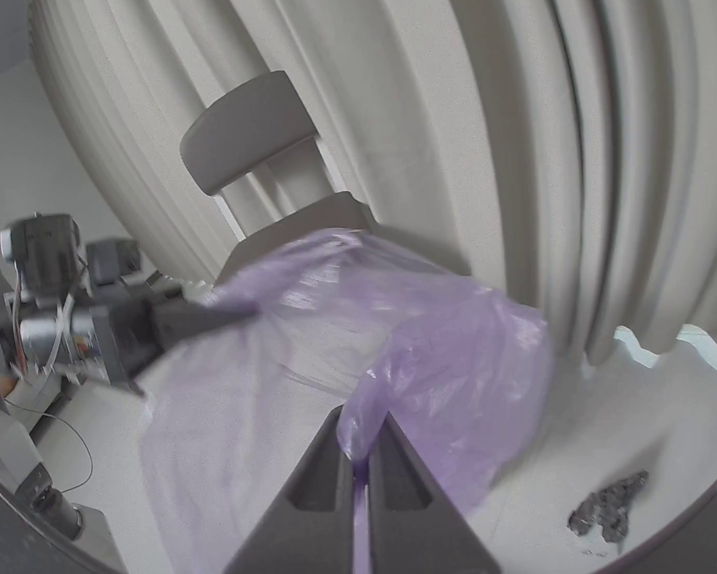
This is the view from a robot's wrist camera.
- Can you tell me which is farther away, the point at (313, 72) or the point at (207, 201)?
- The point at (207, 201)
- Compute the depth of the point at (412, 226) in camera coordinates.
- About 537 mm
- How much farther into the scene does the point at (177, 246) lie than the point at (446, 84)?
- About 1150 mm
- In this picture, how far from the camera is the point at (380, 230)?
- About 549 mm
